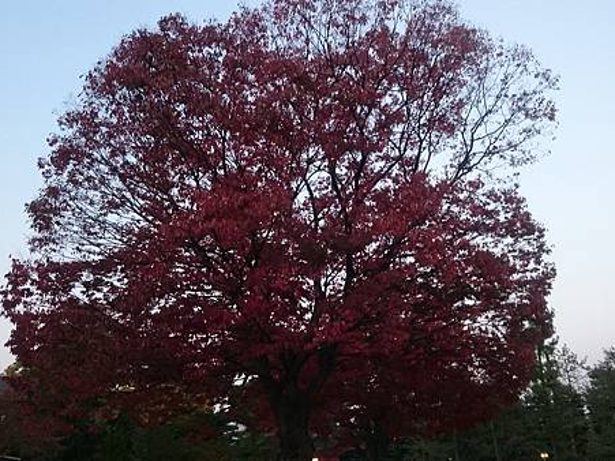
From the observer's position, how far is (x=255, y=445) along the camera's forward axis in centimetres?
3718

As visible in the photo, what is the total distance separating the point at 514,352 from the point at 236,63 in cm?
792

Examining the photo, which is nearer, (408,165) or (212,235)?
(212,235)

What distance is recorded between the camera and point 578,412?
44.7m

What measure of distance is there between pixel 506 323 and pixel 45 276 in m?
8.80

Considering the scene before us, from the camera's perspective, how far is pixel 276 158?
11.3 metres

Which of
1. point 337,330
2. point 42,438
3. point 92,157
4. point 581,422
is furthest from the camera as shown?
point 581,422

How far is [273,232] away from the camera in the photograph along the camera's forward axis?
1077 cm

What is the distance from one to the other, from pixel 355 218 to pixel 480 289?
2.73m

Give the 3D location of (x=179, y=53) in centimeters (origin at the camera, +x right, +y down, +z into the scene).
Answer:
(-231, -318, 1186)

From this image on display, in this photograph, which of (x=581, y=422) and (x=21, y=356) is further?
(x=581, y=422)

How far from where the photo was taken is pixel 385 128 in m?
12.5

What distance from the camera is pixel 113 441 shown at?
86.6 feet

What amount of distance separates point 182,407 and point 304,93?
23.2 ft

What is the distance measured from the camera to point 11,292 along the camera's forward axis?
1205cm

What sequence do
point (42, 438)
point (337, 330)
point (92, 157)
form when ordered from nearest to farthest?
point (337, 330)
point (92, 157)
point (42, 438)

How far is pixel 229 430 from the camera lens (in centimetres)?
3652

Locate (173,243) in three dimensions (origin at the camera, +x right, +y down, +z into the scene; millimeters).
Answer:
(-2132, 206, 10516)

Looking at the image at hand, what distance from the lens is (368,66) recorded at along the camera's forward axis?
41.0 ft

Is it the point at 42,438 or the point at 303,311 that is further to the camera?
the point at 42,438

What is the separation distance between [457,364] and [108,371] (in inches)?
280

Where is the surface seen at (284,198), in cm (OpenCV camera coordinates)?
(-37, -51, 1041)

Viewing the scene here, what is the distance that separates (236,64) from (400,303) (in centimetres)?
527
